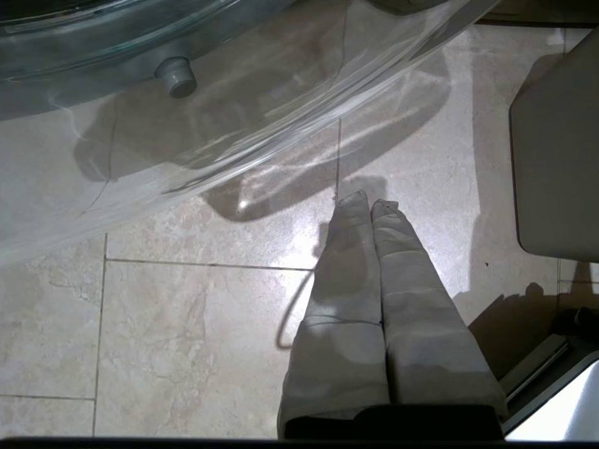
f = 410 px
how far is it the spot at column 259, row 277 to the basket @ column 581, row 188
Approx. 43.4 cm
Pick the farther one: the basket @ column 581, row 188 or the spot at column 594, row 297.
The spot at column 594, row 297
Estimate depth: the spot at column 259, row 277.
Approx. 62.3 cm
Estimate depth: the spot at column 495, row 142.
Approx. 59.9 cm
